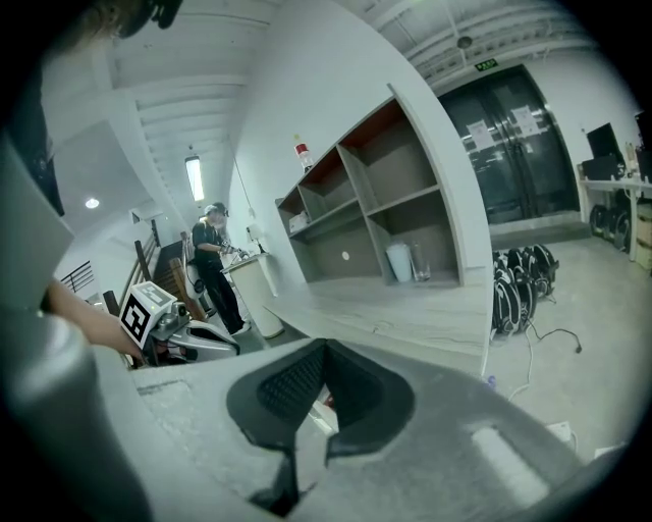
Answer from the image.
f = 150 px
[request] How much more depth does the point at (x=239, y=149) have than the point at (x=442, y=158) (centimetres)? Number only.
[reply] 108.9
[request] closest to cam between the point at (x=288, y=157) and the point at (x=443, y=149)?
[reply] point at (x=443, y=149)
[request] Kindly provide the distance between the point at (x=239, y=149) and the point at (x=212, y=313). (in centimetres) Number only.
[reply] 310.3
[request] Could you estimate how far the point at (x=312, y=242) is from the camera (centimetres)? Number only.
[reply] 102.7
